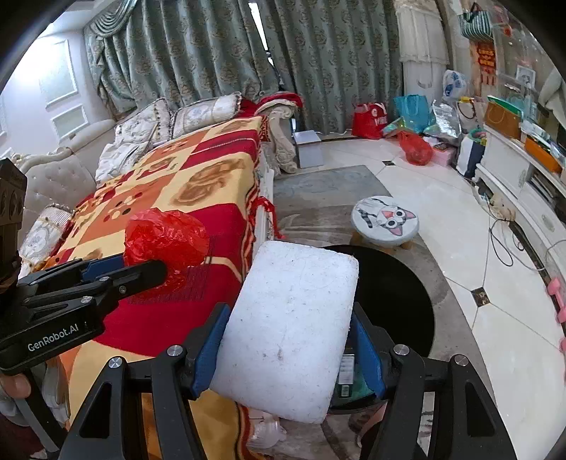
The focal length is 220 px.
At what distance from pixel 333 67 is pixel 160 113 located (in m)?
1.634

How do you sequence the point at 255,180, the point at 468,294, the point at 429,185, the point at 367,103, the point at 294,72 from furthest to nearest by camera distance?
the point at 367,103, the point at 294,72, the point at 429,185, the point at 468,294, the point at 255,180

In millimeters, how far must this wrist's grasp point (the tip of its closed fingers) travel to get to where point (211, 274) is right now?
166

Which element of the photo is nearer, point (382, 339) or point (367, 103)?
point (382, 339)

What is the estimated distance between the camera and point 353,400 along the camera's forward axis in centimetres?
25.2

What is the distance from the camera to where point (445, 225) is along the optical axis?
34.86 inches

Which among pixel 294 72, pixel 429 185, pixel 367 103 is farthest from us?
pixel 367 103

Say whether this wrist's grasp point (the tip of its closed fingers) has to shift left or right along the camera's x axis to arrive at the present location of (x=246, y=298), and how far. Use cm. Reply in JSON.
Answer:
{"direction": "left", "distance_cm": 2.0}

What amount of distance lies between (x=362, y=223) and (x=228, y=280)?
2.005 ft

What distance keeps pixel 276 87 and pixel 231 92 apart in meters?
0.384

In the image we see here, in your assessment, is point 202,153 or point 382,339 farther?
point 202,153

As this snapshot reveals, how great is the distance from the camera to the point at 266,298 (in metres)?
0.103

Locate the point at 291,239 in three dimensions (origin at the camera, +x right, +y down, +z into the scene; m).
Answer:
(0.029, -0.059, 0.985)

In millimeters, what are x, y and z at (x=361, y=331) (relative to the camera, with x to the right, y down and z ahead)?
(35, 36, 91)

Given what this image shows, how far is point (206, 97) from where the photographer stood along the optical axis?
145.2 cm

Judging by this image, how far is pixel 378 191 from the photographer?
113.8 cm

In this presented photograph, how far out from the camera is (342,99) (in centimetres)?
168.1

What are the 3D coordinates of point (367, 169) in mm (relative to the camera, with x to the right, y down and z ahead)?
(560, -559, 1328)

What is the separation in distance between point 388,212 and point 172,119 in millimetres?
1922

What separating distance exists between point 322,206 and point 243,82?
1.356m

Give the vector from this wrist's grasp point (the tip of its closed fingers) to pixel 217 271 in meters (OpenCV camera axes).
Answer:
(-0.087, -0.011, 0.140)

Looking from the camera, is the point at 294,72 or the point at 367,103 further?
the point at 367,103

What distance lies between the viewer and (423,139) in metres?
1.228

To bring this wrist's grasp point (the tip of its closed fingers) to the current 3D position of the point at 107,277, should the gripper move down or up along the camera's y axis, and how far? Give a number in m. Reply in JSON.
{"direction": "up", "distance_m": 0.022}

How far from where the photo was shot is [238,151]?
0.560 metres

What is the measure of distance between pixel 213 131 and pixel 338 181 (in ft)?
2.565

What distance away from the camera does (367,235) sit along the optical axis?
71.5 centimetres
